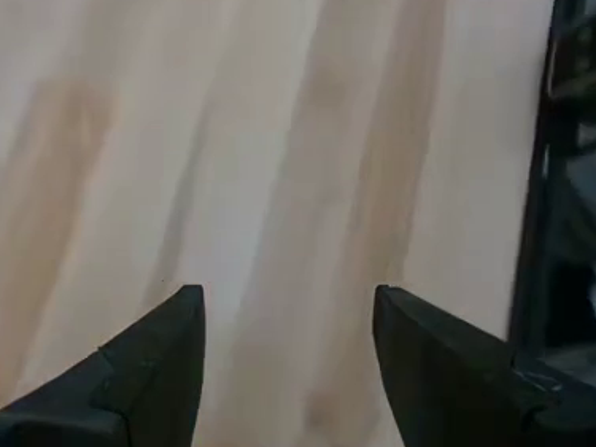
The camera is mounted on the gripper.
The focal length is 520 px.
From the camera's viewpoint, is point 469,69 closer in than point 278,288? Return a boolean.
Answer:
false
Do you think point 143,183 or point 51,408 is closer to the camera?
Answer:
point 51,408
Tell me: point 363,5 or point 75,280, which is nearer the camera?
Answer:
point 75,280
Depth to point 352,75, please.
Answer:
11.6 in
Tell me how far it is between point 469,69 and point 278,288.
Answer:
6.8 in
